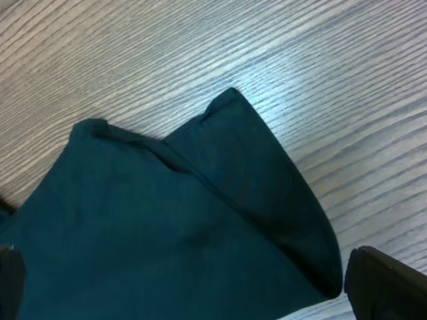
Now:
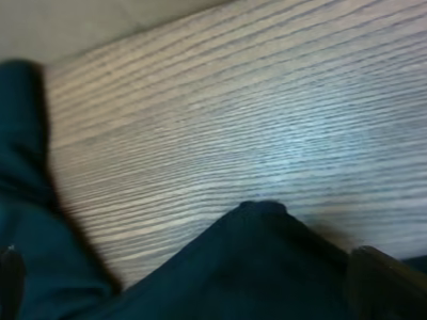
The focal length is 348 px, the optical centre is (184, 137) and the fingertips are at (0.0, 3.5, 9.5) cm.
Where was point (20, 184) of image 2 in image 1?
out of view
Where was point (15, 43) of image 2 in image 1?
out of view
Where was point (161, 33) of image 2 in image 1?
out of view
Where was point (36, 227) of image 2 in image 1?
out of view
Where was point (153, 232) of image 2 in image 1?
[31, 166]
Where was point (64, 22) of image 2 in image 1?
out of view
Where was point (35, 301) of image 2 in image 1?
out of view
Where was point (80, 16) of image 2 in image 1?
out of view
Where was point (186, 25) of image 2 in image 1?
[12, 12]
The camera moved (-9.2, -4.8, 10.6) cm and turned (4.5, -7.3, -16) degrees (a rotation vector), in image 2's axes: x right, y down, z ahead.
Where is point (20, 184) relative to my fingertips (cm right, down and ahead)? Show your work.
In image 1: out of view, so can't triangulate
Depth ≈ 26.6 cm
Right of the camera = (x − centre x) × depth / focal length = (20 − 184) × 26.6 / 348 = -12.5 cm
Down from the camera = (y − centre y) × depth / focal length = (184 − 137) × 26.6 / 348 = 3.6 cm
From the fingertips = (right, down, depth) − fingertips = (-12.5, 3.6, 26.6) − (0.0, 3.5, 9.5) = (-12.5, 0.1, 17.1) cm
Is that point where the fingertips would close? no
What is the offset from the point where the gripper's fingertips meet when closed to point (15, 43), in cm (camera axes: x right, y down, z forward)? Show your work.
In image 1: out of view, so can't triangulate
Depth ≈ 26.7 cm
Right of the camera ≈ -13.1 cm
Down from the camera ≈ -7.3 cm
From the fingertips = (right, down, depth) − fingertips = (-13.1, -7.3, 26.7) − (0.0, 3.5, 9.5) = (-13.1, -10.8, 17.2) cm
Is that point where the fingertips would close? no
